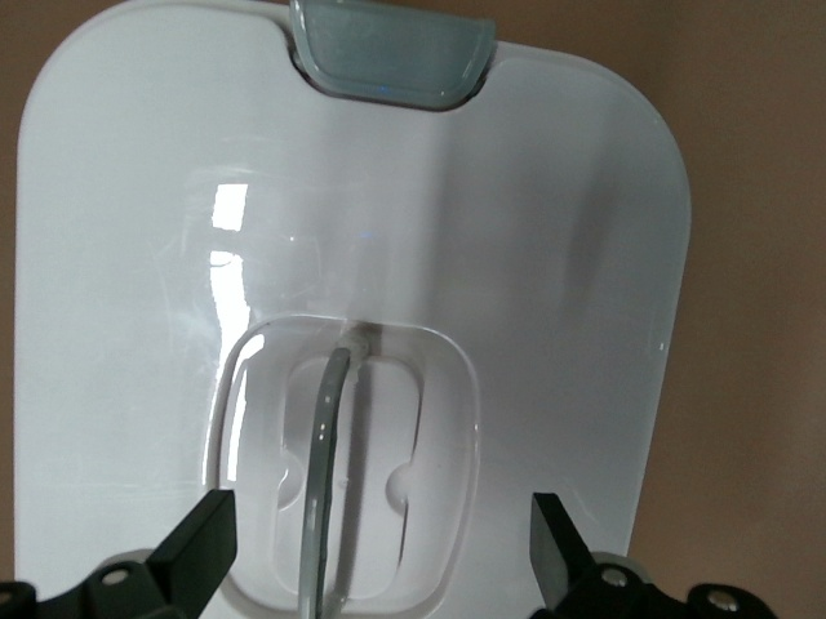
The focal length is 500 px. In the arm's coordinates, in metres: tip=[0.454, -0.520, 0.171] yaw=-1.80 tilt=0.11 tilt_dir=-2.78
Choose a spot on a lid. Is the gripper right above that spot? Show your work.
Lid: at (516, 232)
Going straight down, the gripper lands at: (385, 448)
Error right in the image ≈ 0.056 m
Error up in the image ≈ 0.086 m
Image right, in the arm's axes = (cos(yaw), sin(yaw)) = (cos(-1.80), sin(-1.80)) = (-0.227, -0.974)
Image up, in the arm's axes = (-sin(yaw), cos(yaw)) = (0.974, -0.227)
Move = error right × image right + error up × image up = 0.056 × (-0.227, -0.974) + 0.086 × (0.974, -0.227) = (0.071, -0.074) m
Goal = tip + move = (0.454, -0.520) + (0.071, -0.074) = (0.525, -0.594) m
Distance to move = √(0.071² + (-0.074)²) = 0.103 m
Lined up (within 0.02 m)? 0.103 ≥ 0.02, so no
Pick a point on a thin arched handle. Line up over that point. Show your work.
Thin arched handle: at (323, 479)
Going straight down, the gripper lands at: (385, 448)
Error right in the image ≈ -0.025 m
Error up in the image ≈ -0.007 m
Image right, in the arm's axes = (cos(yaw), sin(yaw)) = (cos(-1.80), sin(-1.80)) = (-0.227, -0.974)
Image up, in the arm's axes = (-sin(yaw), cos(yaw)) = (0.974, -0.227)
Move = error right × image right + error up × image up = -0.025 × (-0.227, -0.974) + (-0.007) × (0.974, -0.227) = (-0.001, 0.026) m
Goal = tip + move = (0.454, -0.520) + (-0.001, 0.026) = (0.453, -0.494) m
Distance to move = √((-0.001)² + 0.026²) = 0.026 m
Already lined up (within 0.02 m)? 0.026 ≥ 0.02, so no
